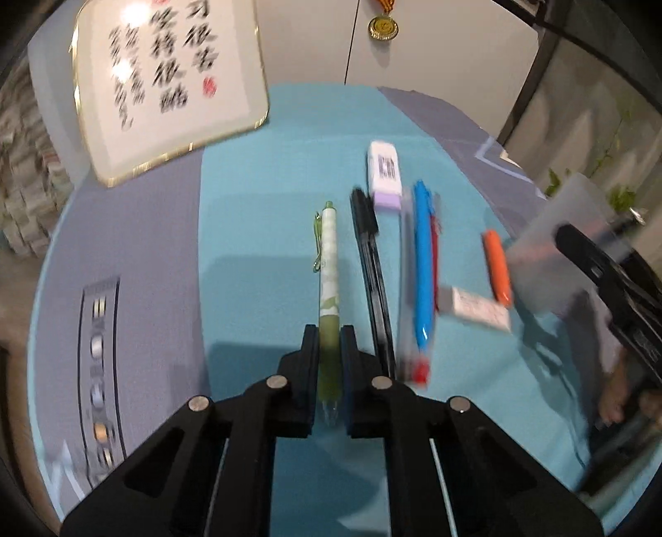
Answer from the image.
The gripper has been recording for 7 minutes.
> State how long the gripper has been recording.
7 minutes
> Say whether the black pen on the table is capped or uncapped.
The black pen is capped.
> Range to the green pen seen at (329, 285) in centimeters? Round it.
14 cm
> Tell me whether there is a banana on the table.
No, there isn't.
> Could you estimate how far the blue pen seen at (423, 264) is from the camera in centimeters? Round it.
14 cm
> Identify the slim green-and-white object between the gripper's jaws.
It is a pen with a clip.
> How far into the scene is pixel (326, 152), counting from the camera in centimeters? Round it.
21 cm
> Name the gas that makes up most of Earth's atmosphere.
Nitrogen
